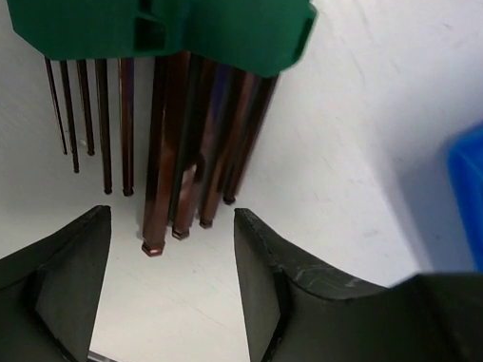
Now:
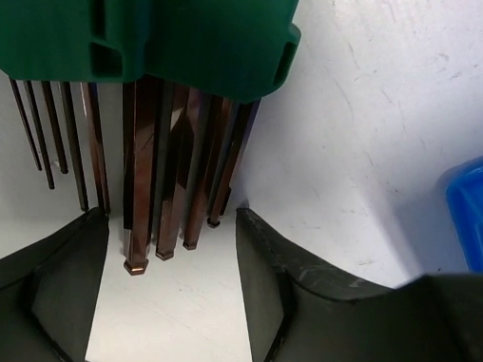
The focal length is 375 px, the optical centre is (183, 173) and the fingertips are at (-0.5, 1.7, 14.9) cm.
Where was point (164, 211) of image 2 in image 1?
[183, 191]
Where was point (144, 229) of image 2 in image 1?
[165, 207]
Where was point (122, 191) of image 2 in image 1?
[146, 170]
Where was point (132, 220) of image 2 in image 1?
[155, 198]
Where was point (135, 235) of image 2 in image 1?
[156, 214]
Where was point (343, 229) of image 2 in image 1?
[351, 200]
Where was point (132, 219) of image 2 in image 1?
[155, 197]
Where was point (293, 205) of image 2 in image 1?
[305, 177]
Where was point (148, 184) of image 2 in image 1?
[173, 162]
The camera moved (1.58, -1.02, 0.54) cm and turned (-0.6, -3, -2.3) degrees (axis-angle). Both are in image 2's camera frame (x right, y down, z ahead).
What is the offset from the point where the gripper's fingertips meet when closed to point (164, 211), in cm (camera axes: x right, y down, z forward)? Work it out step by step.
Same point in image 1: (183, 191)
Lens distortion: small
Without the rotation = (183, 191) rotated by (0.6, 3, 2.3) degrees = (202, 187)
Parallax in x = 202 - 164 = 38 px
Pixels from centre = 202 - 183 = 19 px
Depth = (focal length * move right - pixels from centre * move ahead) / parallax = (375 * 1.58 - 19 * 0.54) / 38 = (592.5 - 10.26) / 38 = 582.24 / 38 = 15.3 cm
Right of the camera = (x - centre x) * depth / focal length = (164 - 183) * 15.3 / 375 = -0.8 cm
Down from the camera = (y - centre y) * depth / focal length = (211 - 173) * 15.3 / 375 = 1.6 cm
From the fingertips = (right, down, depth) - fingertips = (-0.8, 1.6, 15.3) - (-0.5, 1.7, 14.9) = (-0.3, -0.1, 0.4) cm
Would closing now pinch that exact spot? yes
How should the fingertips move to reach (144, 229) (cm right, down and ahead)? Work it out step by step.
Same point in image 1: (165, 207)
Lens distortion: small
Without the rotation = (165, 207) rotated by (0.6, 3, 2.3) degrees = (183, 203)
Parallax in x = 183 - 144 = 39 px
Pixels from centre = 183 - 183 = 0 px
Depth = (focal length * move right - pixels from centre * move ahead) / parallax = (375 * 1.58 - 0 * 0.54) / 39 = (592.5 - 0) / 39 = 592.5 / 39 = 15.2 cm
Right of the camera = (x - centre x) * depth / focal length = (144 - 183) * 15.2 / 375 = -1.6 cm
Down from the camera = (y - centre y) * depth / focal length = (229 - 173) * 15.2 / 375 = 2.3 cm
From the fingertips = (right, down, depth) - fingertips = (-1.6, 2.3, 15.2) - (-0.5, 1.7, 14.9) = (-1.1, 0.6, 0.3) cm
Would closing now pinch that exact spot? yes
